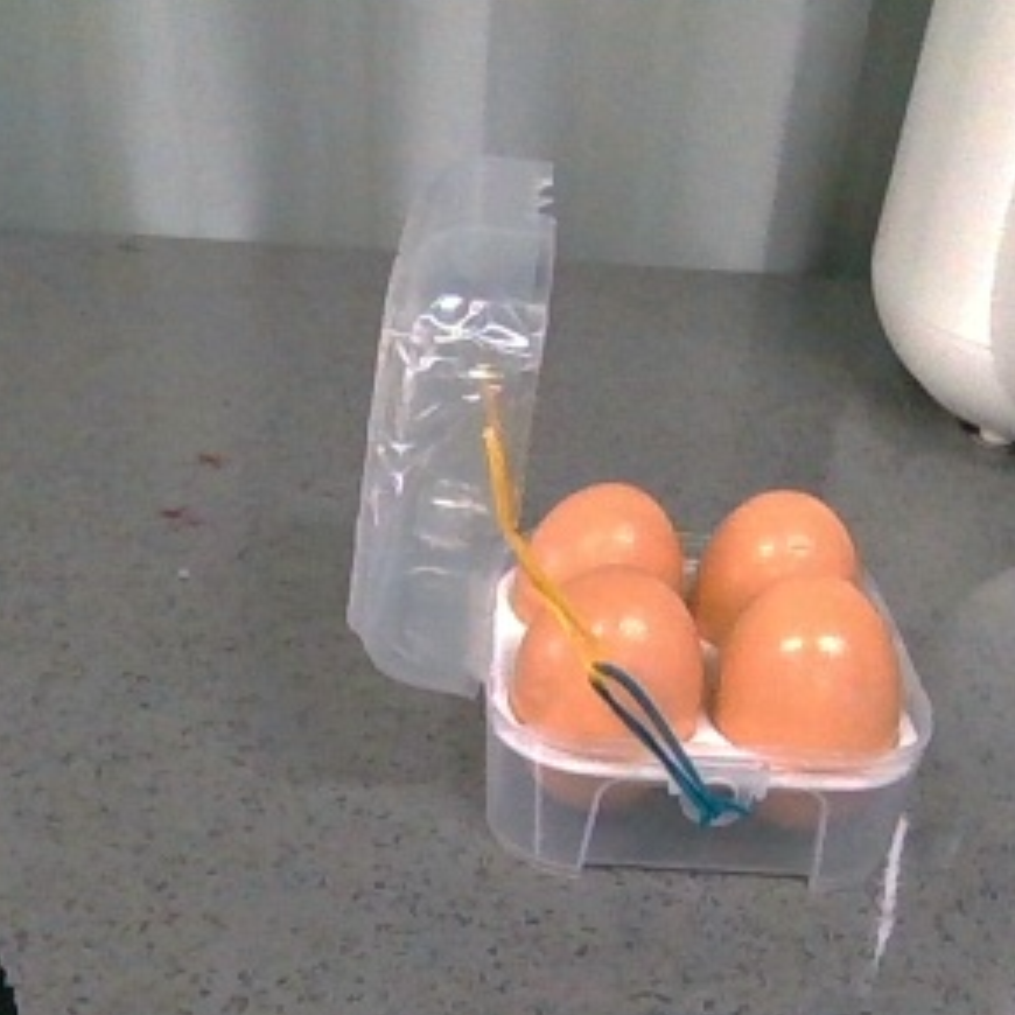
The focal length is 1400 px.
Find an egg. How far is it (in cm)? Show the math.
Position in the image: (813, 666)
Opposite edges: (808, 575), (808, 761)
Span in pixels = 761 - 575 = 186 px
Physical span ≈ 4.2 cm
Distance = focal length · physical span / span in pixels = 1400 · 4.2 / 186 = 31.6 cm
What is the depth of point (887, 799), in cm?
30.7
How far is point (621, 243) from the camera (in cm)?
74.2
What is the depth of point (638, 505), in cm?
34.4
